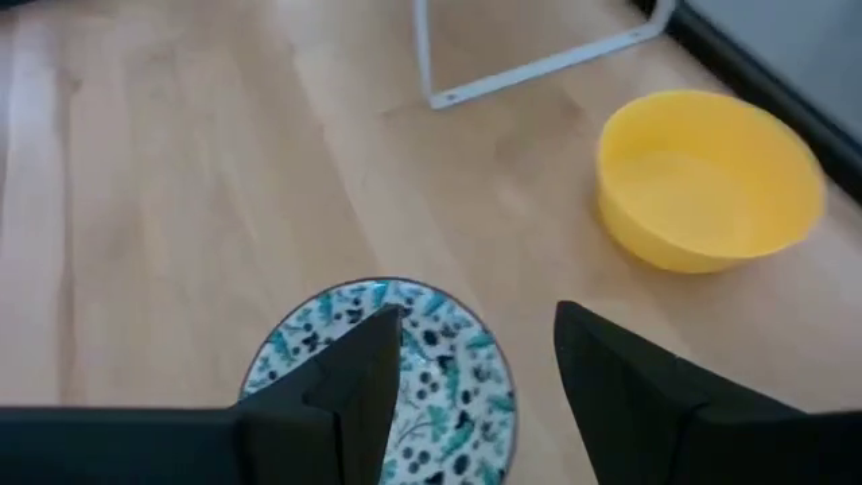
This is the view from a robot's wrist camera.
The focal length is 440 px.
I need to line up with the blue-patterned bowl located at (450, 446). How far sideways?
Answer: Left: 2 mm.
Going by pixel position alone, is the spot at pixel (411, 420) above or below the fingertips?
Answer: Below.
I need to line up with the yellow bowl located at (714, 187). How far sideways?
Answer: Right: 176 mm.
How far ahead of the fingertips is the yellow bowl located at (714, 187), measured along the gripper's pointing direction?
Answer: Approximately 188 mm.
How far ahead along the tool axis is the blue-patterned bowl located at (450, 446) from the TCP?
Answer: Approximately 69 mm.
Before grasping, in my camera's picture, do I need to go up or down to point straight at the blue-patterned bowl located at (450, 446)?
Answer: Down.
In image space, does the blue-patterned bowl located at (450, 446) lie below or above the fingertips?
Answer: Below.
